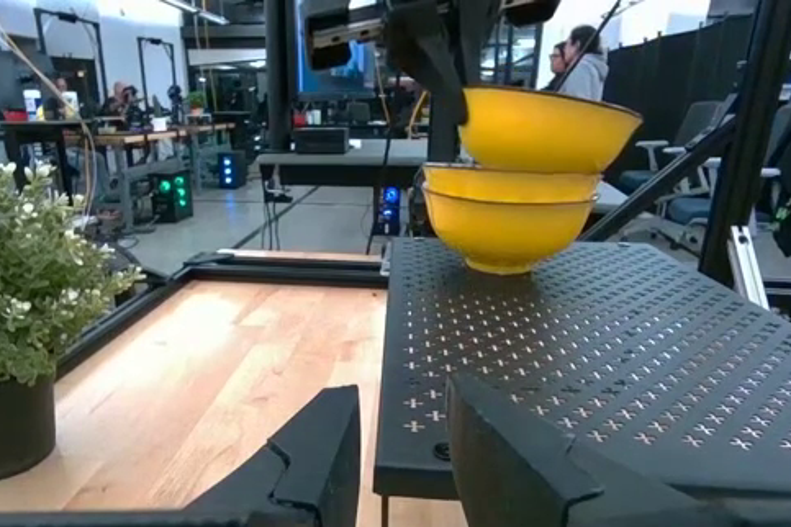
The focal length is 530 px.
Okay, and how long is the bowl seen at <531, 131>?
4.0 inches
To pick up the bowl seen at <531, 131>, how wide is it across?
1.9 inches
